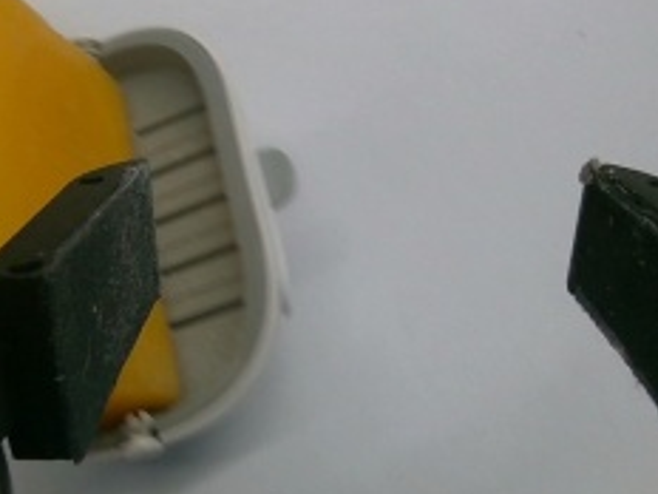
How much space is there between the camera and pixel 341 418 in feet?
0.693

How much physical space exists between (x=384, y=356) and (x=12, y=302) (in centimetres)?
16.3

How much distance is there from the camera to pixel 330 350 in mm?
219

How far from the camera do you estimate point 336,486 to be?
0.664 ft

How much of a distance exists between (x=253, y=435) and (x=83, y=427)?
0.420ft

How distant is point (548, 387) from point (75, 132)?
18.3 centimetres

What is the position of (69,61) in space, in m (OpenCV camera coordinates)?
(-0.077, -0.055, 0.179)

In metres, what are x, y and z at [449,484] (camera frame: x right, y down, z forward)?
(0.040, 0.079, 0.209)

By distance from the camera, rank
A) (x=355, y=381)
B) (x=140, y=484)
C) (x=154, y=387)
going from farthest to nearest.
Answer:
(x=355, y=381)
(x=140, y=484)
(x=154, y=387)

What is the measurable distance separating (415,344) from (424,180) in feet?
0.229

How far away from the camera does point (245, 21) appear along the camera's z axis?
10.66 inches

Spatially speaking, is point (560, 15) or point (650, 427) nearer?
point (650, 427)

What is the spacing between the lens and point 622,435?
0.227m

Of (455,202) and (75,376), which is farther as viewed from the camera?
(455,202)

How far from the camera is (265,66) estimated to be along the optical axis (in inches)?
10.35

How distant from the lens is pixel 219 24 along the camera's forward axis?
0.878 feet

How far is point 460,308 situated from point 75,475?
143 mm

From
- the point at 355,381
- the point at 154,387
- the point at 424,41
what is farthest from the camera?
the point at 424,41

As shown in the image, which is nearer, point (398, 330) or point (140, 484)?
point (140, 484)

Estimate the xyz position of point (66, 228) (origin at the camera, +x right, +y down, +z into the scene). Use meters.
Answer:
(-0.035, -0.003, 0.083)

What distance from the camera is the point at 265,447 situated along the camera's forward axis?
0.203m

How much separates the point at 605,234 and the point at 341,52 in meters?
0.198

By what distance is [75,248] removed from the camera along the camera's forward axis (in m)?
0.080
